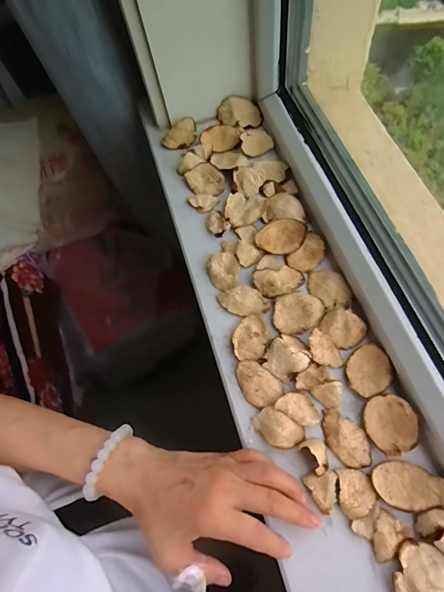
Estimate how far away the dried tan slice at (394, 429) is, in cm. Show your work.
Opposite edges: (391, 394), (391, 457)
Real span ≈ 5.5 cm
Span in pixels = 457 − 394 = 63 px
Focal length ≈ 370 px
Depth = focal length × real span / span in pixels = 370 × 5.5 / 63 = 32.3 cm
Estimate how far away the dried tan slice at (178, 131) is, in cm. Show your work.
Opposite edges: (162, 138), (195, 138)
Real span ≈ 4.5 cm
Span in pixels = 195 − 162 = 33 px
Depth = focal length × real span / span in pixels = 370 × 4.5 / 33 = 50.5 cm
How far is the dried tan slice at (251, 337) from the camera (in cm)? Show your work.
Opposite edges: (251, 314), (251, 360)
Real span ≈ 4.7 cm
Span in pixels = 360 − 314 = 46 px
Depth = focal length × real span / span in pixels = 370 × 4.7 / 46 = 37.8 cm
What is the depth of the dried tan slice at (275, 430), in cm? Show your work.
Opposite edges: (261, 410), (296, 445)
Real span ≈ 4.5 cm
Span in pixels = √((296 − 261)² + (445 − 410)²) = 49 px
Depth = focal length × real span / span in pixels = 370 × 4.5 / 49 = 34.0 cm
